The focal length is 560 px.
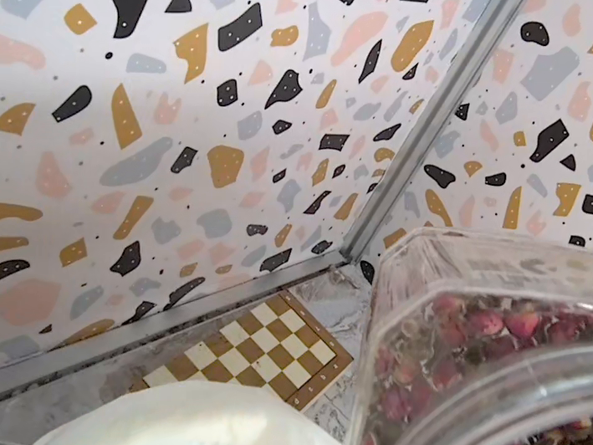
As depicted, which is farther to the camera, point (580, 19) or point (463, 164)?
point (463, 164)

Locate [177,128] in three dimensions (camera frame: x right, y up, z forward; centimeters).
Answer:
(-9.5, 7.3, 48.7)

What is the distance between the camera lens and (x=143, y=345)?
0.63 meters

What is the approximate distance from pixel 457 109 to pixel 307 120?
10.08 inches

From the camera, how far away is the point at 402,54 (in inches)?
24.68

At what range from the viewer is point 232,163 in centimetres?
56.9

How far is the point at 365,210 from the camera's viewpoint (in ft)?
2.77

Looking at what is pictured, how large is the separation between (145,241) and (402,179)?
0.39 metres

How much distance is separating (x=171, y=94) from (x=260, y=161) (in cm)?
15.4

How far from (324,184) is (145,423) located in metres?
0.52

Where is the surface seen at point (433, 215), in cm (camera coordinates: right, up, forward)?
(20.1, 0.8, 79.3)

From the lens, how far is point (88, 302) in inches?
22.66

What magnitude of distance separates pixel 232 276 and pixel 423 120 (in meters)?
0.32

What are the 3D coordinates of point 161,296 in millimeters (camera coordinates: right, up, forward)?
(-145, -78, 654)

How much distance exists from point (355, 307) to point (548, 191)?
29.9 centimetres

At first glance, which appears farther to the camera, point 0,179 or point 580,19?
point 580,19

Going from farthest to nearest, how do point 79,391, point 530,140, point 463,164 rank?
point 463,164
point 530,140
point 79,391

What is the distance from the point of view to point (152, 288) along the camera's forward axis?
634 mm

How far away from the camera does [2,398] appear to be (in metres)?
0.53

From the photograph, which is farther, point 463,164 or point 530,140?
point 463,164

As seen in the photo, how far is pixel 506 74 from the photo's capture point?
0.69m

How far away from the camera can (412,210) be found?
81.4cm

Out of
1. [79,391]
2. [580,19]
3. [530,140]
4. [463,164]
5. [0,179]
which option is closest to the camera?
[0,179]
